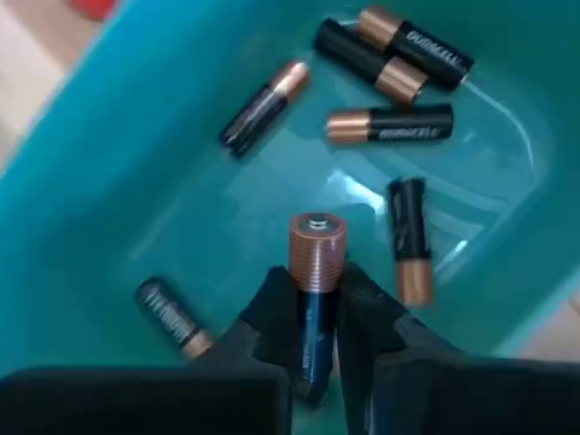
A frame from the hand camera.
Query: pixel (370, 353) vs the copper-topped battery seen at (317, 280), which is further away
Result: The copper-topped battery seen at (317, 280)
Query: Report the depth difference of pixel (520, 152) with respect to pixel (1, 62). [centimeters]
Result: -4.3 centimeters
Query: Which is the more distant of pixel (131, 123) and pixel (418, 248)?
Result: Pixel (418, 248)
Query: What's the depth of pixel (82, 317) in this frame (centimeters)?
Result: 15.0 centimeters
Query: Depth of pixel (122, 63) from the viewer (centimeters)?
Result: 11.7 centimeters
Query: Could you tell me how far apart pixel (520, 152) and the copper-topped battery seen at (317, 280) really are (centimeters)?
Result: 11.4 centimeters
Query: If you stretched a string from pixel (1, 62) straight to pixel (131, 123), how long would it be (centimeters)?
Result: 13.3 centimeters
